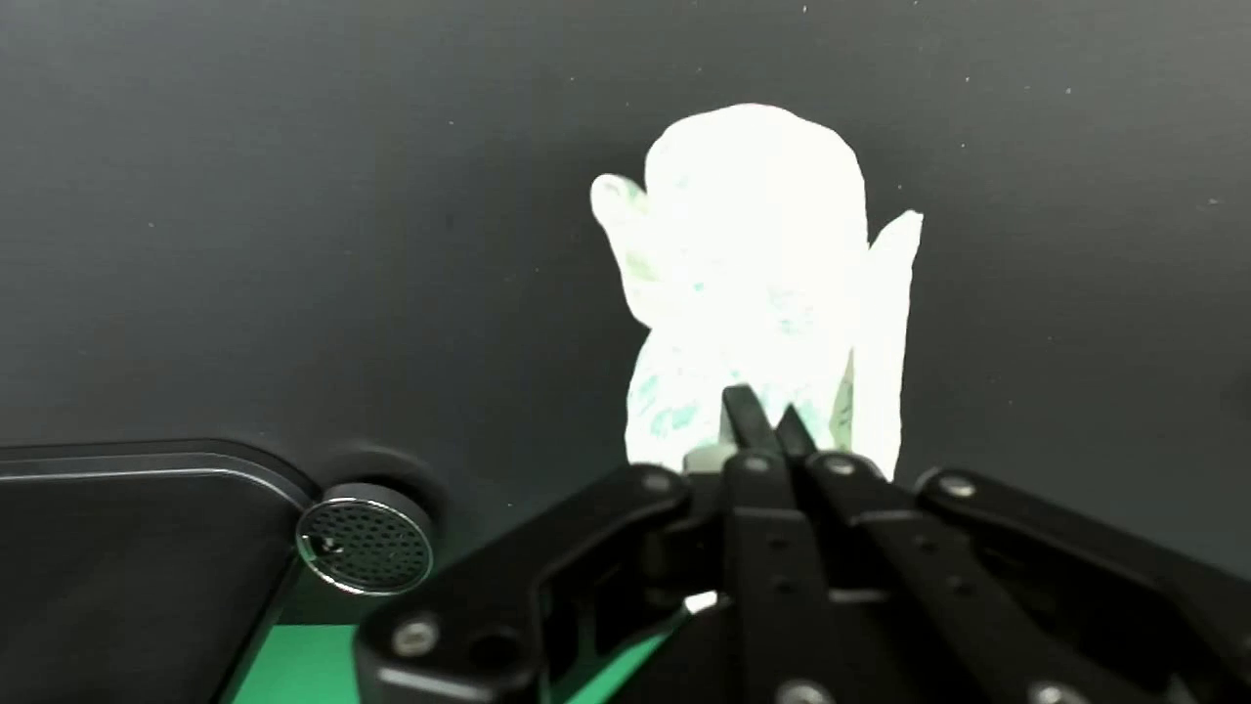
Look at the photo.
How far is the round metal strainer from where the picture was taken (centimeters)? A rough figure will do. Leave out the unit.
48

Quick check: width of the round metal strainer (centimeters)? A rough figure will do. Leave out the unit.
9

